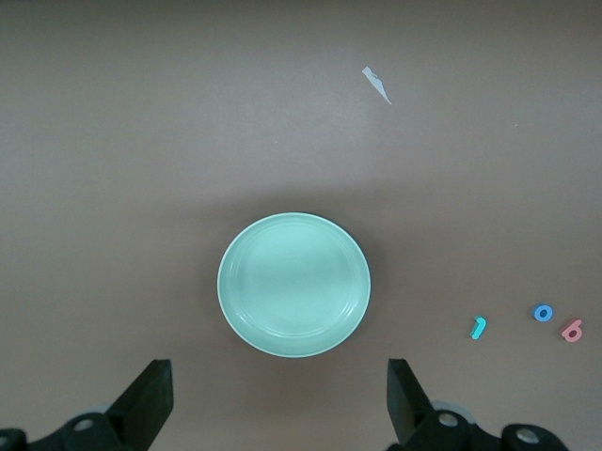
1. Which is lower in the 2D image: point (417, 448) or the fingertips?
point (417, 448)
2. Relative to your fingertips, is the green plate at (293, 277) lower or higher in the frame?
higher
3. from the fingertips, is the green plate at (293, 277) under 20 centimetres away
no
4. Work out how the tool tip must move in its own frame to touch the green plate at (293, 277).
0.4 centimetres to the left; 3.1 centimetres down; 32.7 centimetres forward
